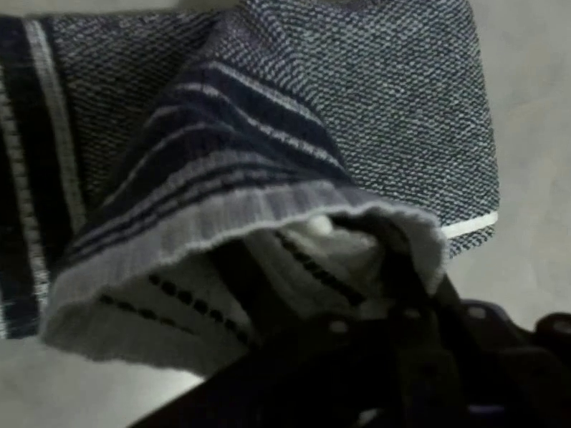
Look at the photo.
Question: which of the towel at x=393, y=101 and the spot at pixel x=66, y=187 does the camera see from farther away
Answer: The towel at x=393, y=101 lies farther out.

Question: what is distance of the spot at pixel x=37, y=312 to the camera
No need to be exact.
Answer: 21 cm or so.

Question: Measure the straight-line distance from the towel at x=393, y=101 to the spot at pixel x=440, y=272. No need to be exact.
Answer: It's about 15 cm.

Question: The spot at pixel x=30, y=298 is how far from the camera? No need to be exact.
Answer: Roughly 21 cm from the viewpoint.

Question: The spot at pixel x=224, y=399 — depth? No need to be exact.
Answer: Looks like 10 cm.

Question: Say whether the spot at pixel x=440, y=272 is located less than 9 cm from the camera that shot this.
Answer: No.

